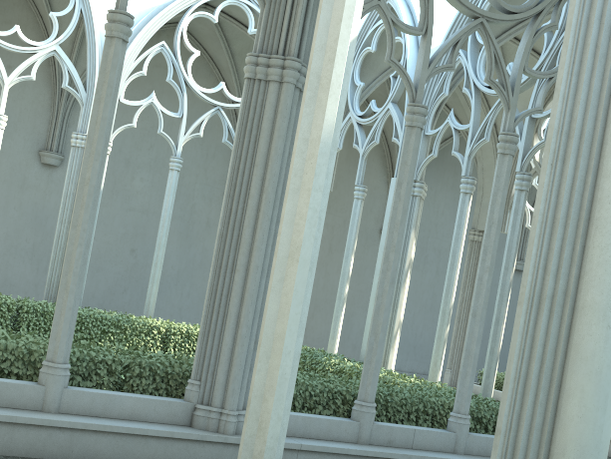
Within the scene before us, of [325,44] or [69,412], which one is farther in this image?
[69,412]

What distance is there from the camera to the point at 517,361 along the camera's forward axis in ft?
14.8

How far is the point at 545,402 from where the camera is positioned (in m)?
4.48

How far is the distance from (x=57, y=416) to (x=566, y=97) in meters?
5.29

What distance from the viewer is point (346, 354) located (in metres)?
23.8

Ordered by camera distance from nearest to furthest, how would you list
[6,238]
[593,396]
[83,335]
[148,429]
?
[593,396], [148,429], [83,335], [6,238]

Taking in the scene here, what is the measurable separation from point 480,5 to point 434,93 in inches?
61.8

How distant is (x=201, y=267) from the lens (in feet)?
72.0

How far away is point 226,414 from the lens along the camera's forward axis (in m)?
8.44

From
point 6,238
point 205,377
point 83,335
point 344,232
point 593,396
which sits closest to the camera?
point 593,396

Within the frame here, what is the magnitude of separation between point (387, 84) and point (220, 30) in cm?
451

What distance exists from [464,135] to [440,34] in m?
5.25

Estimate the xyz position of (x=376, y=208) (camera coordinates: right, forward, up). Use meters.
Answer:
(1.93, 24.14, 0.58)

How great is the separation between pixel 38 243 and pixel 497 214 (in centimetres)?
1306

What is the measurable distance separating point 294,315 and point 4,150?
17466 millimetres

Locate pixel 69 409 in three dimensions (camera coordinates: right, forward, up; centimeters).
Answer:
(-216, 800, -164)

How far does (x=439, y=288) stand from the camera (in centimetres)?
2506

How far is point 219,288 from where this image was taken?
28.3 feet

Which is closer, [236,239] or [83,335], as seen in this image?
[236,239]

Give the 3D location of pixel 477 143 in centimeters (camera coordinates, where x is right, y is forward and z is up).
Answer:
(261, 1347, 130)

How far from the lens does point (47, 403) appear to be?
7.88 m

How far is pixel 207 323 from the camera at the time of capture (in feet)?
28.3

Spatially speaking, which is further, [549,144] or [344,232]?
[344,232]
